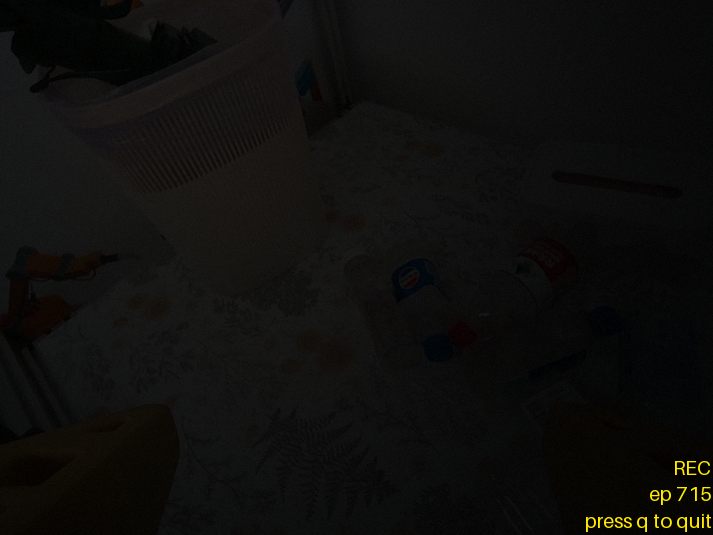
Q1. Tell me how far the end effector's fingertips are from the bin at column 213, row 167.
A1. Roughly 0.415 meters

